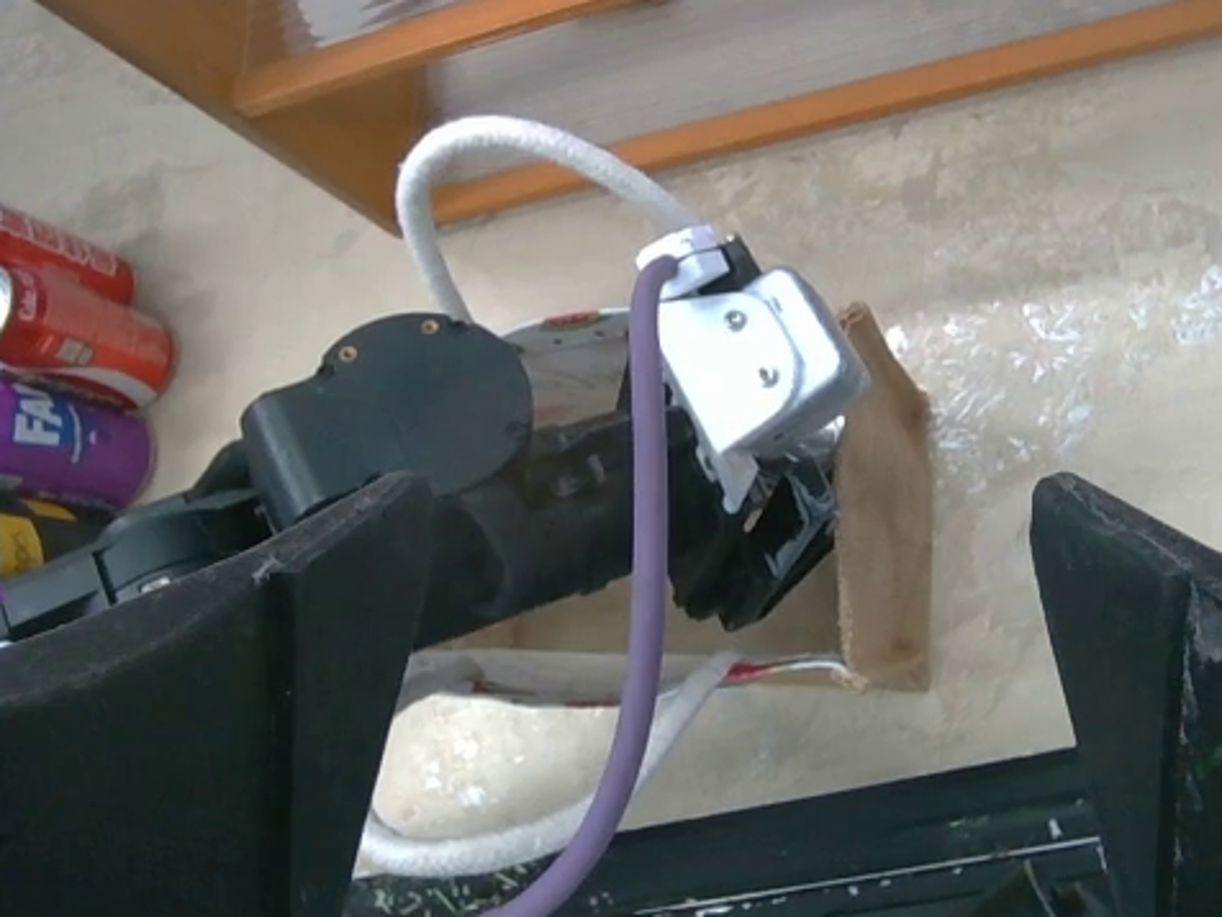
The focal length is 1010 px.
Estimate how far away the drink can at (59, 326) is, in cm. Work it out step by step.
True size ≈ 6.1 cm
Edge pixels: (44, 381), (73, 280)
Size in pixels = √((73 - 44)² + (381 - 280)²) = 105 px
Distance = focal length · true size / size in pixels = 1010 · 6.1 / 105 = 58.7 cm
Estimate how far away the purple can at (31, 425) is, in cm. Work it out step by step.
True size ≈ 5.9 cm
Edge pixels: (21, 492), (37, 388)
Size in pixels = √((37 - 21)² + (492 - 388)²) = 105 px
Distance = focal length · true size / size in pixels = 1010 · 5.9 / 105 = 56.8 cm
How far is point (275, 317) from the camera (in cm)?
63.7
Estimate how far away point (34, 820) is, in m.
0.065
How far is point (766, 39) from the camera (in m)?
0.585
